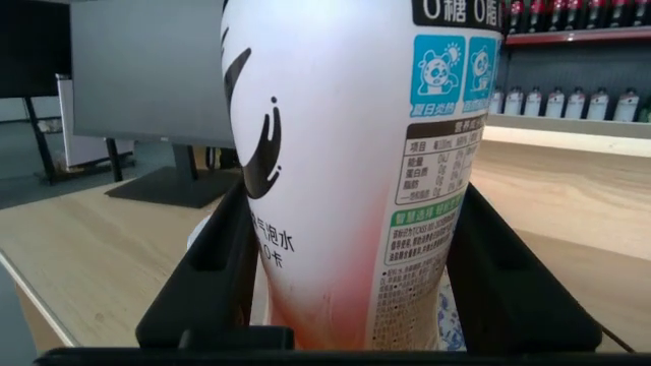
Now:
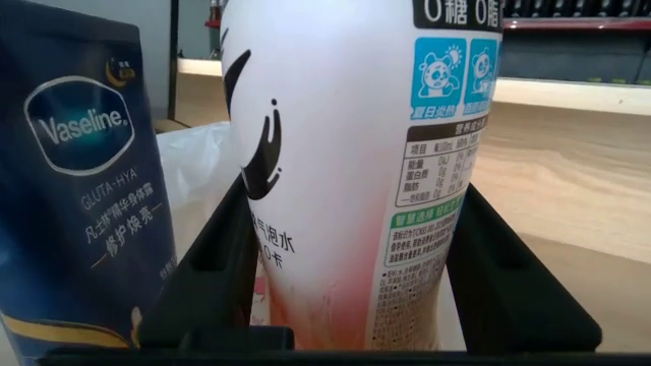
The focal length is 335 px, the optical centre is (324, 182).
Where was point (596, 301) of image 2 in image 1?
[620, 293]
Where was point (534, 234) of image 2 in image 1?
[565, 239]
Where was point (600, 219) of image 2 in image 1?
[620, 227]
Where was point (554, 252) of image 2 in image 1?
[582, 254]
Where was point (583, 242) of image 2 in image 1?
[608, 246]
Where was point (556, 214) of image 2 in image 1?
[584, 223]
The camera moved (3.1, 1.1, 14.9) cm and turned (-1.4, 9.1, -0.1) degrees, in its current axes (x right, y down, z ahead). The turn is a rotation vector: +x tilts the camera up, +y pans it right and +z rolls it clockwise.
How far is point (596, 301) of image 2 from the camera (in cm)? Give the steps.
Match in image 1: (620, 293)
Lens distortion: small
Corrected for the turn = (620, 293) rotated by (1.4, -9.1, 0.1) degrees = (535, 273)
Parallax in x = 535 − 596 = -61 px
Pixels from centre = 535 − 324 = 211 px
Depth = (focal length × move right − pixels from centre × move ahead) ÷ parallax = (335 × 3.1 − 211 × 14.9) ÷ (-61) = (1038.5 − 3143.9) ÷ (-61) = -2105.4 ÷ (-61) = 34.5 cm
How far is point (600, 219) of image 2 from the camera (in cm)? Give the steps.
Match in image 1: (620, 227)
Lens distortion: small
Corrected for the turn = (620, 227) rotated by (1.4, -9.1, 0.1) degrees = (536, 215)
Parallax in x = 536 − 600 = -64 px
Pixels from centre = 536 − 324 = 212 px
Depth = (focal length × move right − pixels from centre × move ahead) ÷ parallax = (335 × 3.1 − 212 × 14.9) ÷ (-64) = (1038.5 − 3158.8) ÷ (-64) = -2120.3 ÷ (-64) = 33.1 cm
